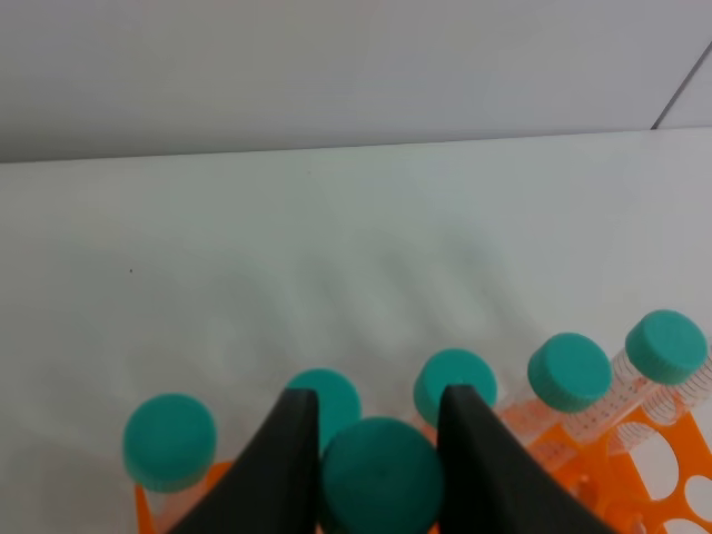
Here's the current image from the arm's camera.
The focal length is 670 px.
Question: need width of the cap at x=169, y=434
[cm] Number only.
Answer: 1.9

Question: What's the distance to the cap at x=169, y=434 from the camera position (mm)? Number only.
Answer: 150

